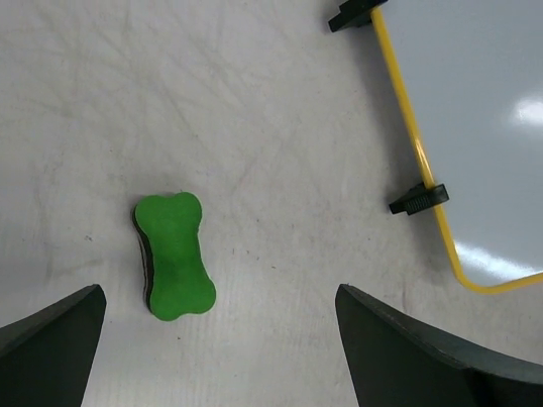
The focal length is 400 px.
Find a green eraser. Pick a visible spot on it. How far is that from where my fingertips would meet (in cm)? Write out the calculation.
Where the fingertips would meet: pixel (218, 294), depth ≈ 14.9 cm
Green eraser: pixel (179, 288), depth ≈ 22.6 cm
Ahead = object depth − fingertip depth = 22.6 − 14.9 = 7.7 cm
Right of the fingertips ≈ -2.3 cm
Down from the fingertips ≈ 0.5 cm
Distance = √(ahead² + right² + down²) = √(7.7² + (-2.3)² + 0.5²) = 8.1 cm
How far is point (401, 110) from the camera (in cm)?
31.8
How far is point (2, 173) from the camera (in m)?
0.208
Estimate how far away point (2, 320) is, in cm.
20.6
